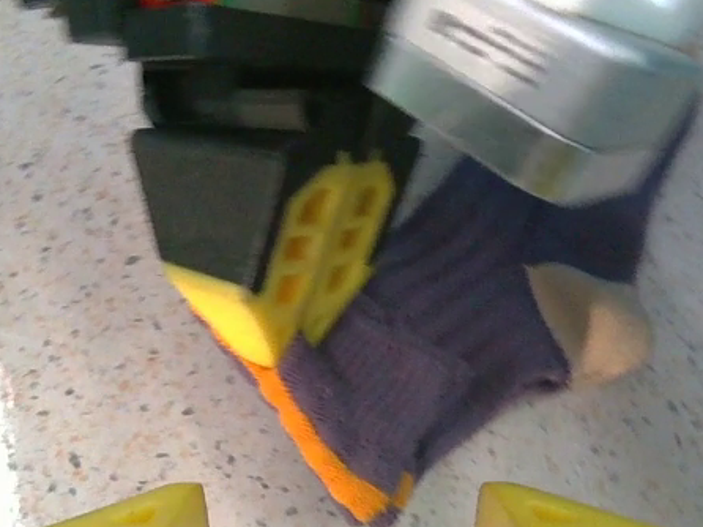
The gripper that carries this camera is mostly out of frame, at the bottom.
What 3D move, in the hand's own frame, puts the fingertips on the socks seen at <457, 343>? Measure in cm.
Right: 4.0 centimeters, down: 3.6 centimeters and forward: 10.8 centimeters.
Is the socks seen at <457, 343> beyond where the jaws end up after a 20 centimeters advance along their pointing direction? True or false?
False.
